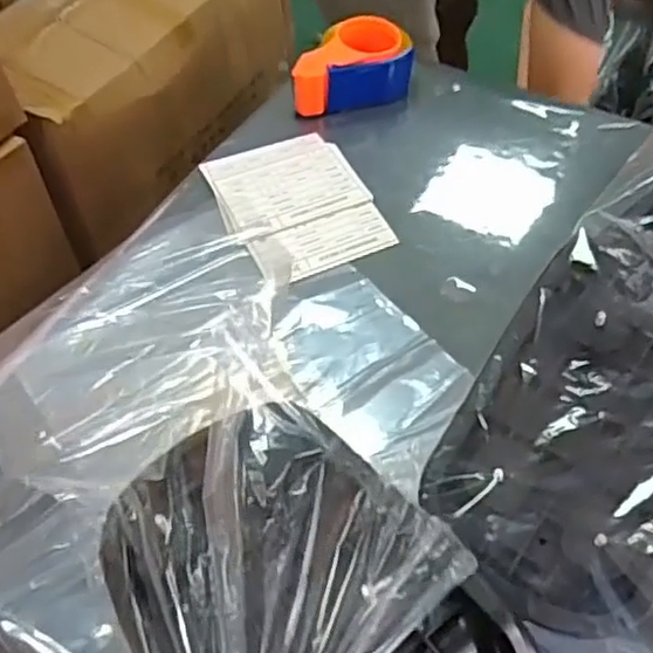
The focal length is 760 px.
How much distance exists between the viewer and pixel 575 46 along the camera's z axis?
0.97m

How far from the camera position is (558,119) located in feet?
2.94

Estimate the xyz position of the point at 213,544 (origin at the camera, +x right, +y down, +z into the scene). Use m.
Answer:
(-0.071, 0.138, 0.478)

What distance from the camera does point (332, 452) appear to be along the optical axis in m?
0.52

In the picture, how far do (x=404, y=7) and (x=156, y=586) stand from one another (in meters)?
0.96

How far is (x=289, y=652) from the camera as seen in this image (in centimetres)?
42.5

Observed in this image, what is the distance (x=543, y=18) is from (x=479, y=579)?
2.613 ft

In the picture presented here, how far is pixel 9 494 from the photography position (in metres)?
0.60

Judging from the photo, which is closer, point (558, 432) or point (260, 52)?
point (558, 432)

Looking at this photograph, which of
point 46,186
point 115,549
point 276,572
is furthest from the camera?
point 46,186

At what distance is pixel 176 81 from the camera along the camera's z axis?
146.9 centimetres

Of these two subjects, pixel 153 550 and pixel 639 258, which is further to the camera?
pixel 639 258

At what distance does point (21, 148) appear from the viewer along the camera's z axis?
4.134 ft

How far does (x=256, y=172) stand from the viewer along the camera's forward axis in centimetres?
81.8

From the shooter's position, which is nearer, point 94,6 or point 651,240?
point 651,240

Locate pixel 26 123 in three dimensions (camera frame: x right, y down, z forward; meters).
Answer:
(-0.486, -0.329, 1.267)

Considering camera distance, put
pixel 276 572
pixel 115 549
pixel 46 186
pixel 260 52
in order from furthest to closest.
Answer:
pixel 260 52
pixel 46 186
pixel 115 549
pixel 276 572

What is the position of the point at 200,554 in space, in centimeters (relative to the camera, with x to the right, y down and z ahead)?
(-7.9, 14.4, 47.8)

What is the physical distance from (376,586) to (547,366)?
0.714 feet

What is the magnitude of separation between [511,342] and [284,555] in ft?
0.75

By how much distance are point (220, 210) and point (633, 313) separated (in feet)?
1.41

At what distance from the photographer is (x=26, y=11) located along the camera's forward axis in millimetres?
1430

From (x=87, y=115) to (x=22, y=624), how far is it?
98.7 centimetres
